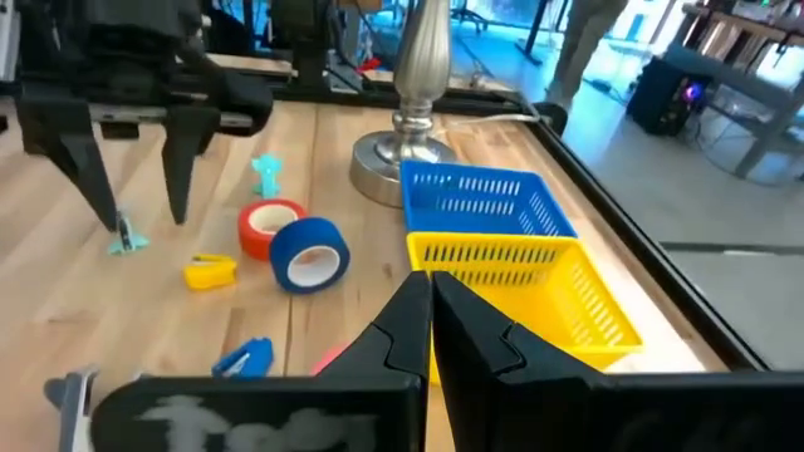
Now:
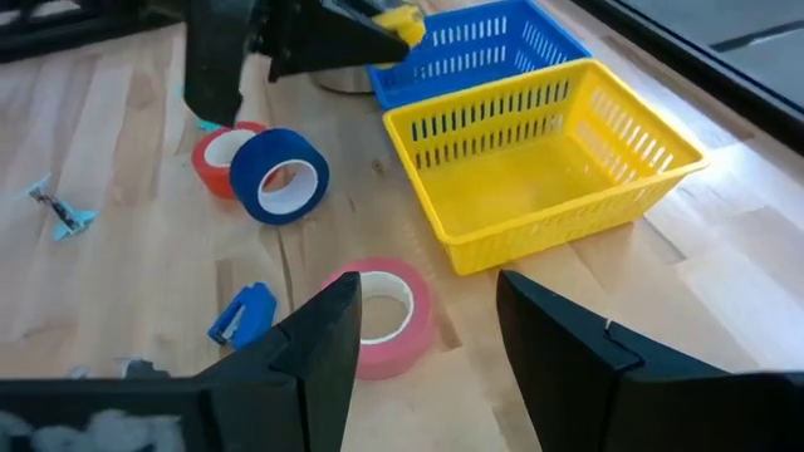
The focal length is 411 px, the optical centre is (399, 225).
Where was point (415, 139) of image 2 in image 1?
[426, 259]
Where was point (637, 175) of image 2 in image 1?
[593, 341]
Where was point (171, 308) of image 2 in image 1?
[182, 337]
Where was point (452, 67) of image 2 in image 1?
[468, 207]
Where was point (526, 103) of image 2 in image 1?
[520, 257]
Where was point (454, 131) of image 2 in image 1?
[458, 261]
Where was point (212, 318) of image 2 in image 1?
[216, 356]
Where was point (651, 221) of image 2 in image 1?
hidden
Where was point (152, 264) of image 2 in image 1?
[176, 293]
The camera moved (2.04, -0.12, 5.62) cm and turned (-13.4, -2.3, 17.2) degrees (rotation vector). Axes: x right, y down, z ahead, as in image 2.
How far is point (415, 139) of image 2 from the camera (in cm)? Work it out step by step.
Same point in image 1: (426, 259)
Lens distortion: small
Corrected for the turn = (426, 259) rotated by (13.4, 2.3, -17.2) degrees = (437, 151)
Parallax in x = 437 − 415 = 22 px
Pixels from centre = 437 − 399 = 38 px
Depth = (focal length × move right − pixels from centre × move ahead) ÷ parallax = (411 × 2.04 − 38 × 5.62) ÷ 22 = (838.44 − 213.56) ÷ 22 = 624.88 ÷ 22 = 28.4 cm
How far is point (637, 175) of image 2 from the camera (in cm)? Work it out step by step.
Same point in image 1: (593, 341)
Lens distortion: small
Corrected for the turn = (593, 341) rotated by (13.4, 2.3, -17.2) degrees = (621, 181)
Parallax in x = 621 − 637 = -16 px
Pixels from centre = 621 − 399 = 222 px
Depth = (focal length × move right − pixels from centre × move ahead) ÷ parallax = (411 × 2.04 − 222 × 5.62) ÷ (-16) = (838.44 − 1247.64) ÷ (-16) = -409.2 ÷ (-16) = 25.6 cm
